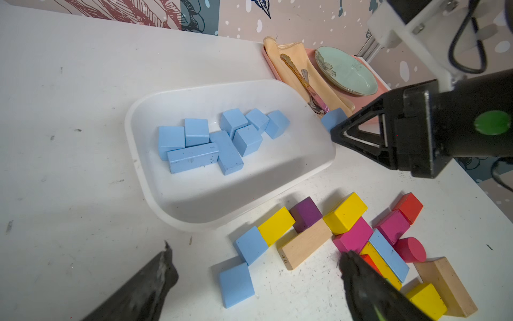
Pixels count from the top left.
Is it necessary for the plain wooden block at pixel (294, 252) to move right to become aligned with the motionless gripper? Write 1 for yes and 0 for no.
0
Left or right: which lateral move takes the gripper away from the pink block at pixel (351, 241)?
left
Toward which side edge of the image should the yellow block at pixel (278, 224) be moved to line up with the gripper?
left
